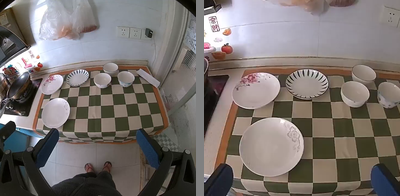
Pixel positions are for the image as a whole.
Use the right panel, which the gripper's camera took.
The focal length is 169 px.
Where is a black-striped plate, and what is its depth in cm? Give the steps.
Position in the image: (307, 83)
Edge pixels: (287, 90), (326, 77)
Size in the image = sqrt((326 - 287)^2 + (90 - 77)^2) = 41 px
True size: about 18.3 cm
Depth = focal length * true size / size in the image = 169 * 18.3 / 41 = 75.4 cm
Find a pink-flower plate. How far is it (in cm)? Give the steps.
Position in the image: (256, 90)
Edge pixels: (232, 96), (280, 85)
Size in the image = sqrt((280 - 232)^2 + (96 - 85)^2) = 49 px
True size: about 21.8 cm
Depth = focal length * true size / size in the image = 169 * 21.8 / 49 = 75.2 cm
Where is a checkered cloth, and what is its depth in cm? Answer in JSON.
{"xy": [355, 137], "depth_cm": 60.2}
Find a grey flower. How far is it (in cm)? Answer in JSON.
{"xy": [271, 146], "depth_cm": 57.7}
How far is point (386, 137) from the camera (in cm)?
60.2
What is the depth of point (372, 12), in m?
0.568
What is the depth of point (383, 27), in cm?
62.3
